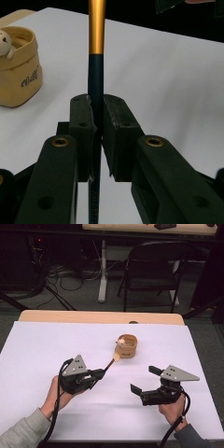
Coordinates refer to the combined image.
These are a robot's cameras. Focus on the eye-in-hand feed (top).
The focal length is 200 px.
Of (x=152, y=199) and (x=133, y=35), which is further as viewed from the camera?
(x=133, y=35)

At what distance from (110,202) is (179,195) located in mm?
155

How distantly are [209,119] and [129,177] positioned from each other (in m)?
0.230

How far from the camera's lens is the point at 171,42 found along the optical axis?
42.0 centimetres

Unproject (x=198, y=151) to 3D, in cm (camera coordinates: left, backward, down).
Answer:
(-9.6, -24.6, 4.5)

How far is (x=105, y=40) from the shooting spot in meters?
0.406

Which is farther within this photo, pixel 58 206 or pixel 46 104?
pixel 46 104

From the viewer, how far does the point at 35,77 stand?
262 millimetres

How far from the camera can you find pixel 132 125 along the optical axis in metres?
0.079

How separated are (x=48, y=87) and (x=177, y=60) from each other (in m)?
0.229

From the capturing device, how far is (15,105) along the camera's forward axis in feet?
0.832

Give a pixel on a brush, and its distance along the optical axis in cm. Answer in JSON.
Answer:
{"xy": [96, 56], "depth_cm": 8.7}

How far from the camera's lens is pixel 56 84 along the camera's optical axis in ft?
0.987

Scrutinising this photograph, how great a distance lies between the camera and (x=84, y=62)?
0.348 metres

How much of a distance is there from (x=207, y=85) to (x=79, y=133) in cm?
30.8

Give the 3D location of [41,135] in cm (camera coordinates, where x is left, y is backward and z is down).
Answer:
(8.5, -23.5, 2.8)

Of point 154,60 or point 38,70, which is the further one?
point 154,60

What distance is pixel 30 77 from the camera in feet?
0.820
